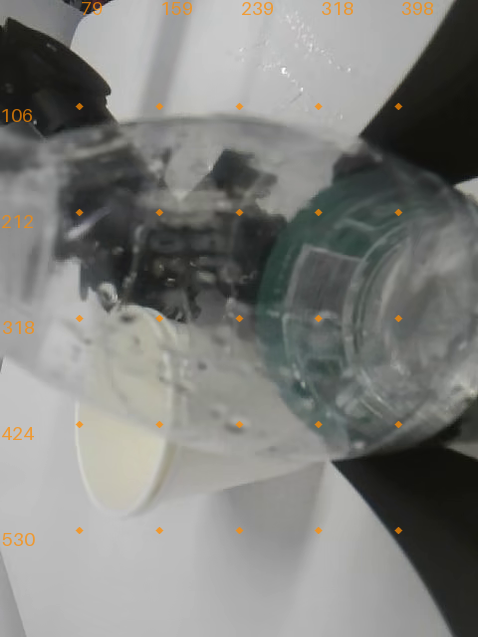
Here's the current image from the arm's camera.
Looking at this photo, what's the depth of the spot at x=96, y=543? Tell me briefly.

I'd say 371 millimetres.

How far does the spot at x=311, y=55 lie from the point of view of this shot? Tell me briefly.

It's roughly 241 millimetres from the lens.

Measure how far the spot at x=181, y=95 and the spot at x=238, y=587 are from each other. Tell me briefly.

Somewhere around 307 millimetres.

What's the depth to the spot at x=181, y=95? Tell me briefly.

The camera is 345 millimetres from the spot at x=181, y=95.

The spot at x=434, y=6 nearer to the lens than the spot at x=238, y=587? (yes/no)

Yes.

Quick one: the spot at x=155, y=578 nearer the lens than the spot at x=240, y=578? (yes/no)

No.

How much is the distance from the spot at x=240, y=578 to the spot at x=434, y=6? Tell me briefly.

roughly 259 millimetres

